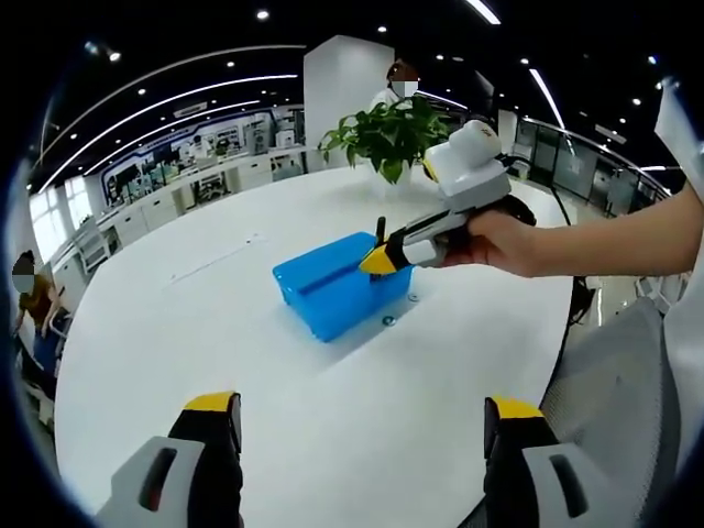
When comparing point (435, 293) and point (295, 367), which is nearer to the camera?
point (295, 367)

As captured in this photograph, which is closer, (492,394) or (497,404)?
(497,404)

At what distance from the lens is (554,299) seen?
31.4cm

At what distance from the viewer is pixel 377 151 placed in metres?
0.562

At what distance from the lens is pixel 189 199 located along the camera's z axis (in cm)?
285.6

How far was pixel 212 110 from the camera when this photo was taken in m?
3.088

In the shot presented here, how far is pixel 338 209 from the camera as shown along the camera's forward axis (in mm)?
600

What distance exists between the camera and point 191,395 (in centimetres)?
19.5

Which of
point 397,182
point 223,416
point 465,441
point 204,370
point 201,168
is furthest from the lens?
point 201,168

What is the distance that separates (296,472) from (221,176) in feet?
14.588

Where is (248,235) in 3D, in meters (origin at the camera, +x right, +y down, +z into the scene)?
(-0.278, -0.112, 0.499)

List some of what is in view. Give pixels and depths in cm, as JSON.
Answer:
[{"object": "container", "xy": [330, 292], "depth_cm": 33.3}, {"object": "potted plant", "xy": [391, 132], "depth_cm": 49.4}, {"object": "washer", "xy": [388, 321], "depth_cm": 29.3}]

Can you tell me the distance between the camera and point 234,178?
206.1 centimetres

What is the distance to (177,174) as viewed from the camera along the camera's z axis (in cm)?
295.5

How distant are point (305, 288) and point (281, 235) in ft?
0.722

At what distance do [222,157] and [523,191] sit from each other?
4480 mm

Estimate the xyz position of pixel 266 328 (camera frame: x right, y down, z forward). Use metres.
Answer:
(-0.129, 0.060, 0.284)

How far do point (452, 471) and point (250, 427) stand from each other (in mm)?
197
